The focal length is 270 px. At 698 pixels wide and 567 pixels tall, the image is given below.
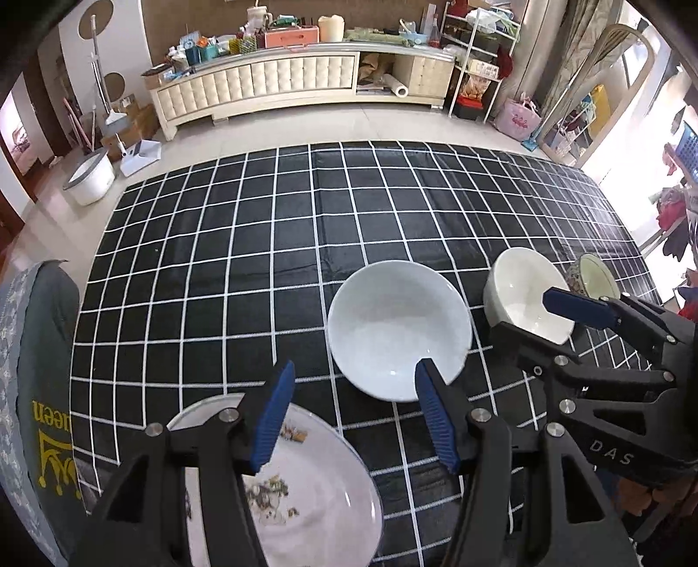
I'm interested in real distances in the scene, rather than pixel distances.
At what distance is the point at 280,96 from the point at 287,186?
126.7 cm

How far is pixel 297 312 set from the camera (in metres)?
0.256

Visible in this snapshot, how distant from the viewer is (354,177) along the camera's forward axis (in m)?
0.352

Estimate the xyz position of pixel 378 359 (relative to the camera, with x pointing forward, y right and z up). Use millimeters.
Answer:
(227, 22, -58)

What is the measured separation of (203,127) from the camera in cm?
117.4

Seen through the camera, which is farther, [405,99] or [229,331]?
[405,99]

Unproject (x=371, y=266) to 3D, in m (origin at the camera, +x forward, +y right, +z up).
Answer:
(0.220, 0.015, 0.022)

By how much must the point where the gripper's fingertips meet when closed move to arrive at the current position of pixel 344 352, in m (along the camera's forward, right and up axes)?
(0.067, -0.006, -0.010)

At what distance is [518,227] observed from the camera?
0.339 meters

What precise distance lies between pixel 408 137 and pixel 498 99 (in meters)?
0.869

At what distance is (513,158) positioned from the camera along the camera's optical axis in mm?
437

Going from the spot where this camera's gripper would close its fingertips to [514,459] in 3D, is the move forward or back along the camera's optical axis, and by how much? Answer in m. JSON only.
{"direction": "back", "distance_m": 0.071}

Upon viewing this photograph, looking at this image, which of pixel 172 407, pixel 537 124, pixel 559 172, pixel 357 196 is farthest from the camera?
pixel 537 124

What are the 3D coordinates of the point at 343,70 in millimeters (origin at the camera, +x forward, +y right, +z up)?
(1075, -52, 1200)

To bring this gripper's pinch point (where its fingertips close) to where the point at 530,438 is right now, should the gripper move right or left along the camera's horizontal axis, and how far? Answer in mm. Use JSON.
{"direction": "right", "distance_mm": 57}

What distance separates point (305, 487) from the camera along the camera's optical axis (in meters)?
0.164

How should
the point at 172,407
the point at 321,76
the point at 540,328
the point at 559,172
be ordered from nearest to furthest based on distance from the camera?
the point at 172,407, the point at 540,328, the point at 559,172, the point at 321,76

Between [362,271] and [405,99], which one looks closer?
[362,271]

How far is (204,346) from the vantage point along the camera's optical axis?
9.11 inches

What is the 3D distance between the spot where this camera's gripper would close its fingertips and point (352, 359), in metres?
0.073

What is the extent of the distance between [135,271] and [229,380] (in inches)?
8.04

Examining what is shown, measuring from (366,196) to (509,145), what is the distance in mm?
1632

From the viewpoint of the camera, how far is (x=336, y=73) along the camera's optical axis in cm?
108.6

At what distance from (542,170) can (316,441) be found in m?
0.648

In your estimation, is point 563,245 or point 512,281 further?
point 563,245

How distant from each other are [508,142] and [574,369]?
187.1 cm

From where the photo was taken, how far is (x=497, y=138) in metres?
1.335
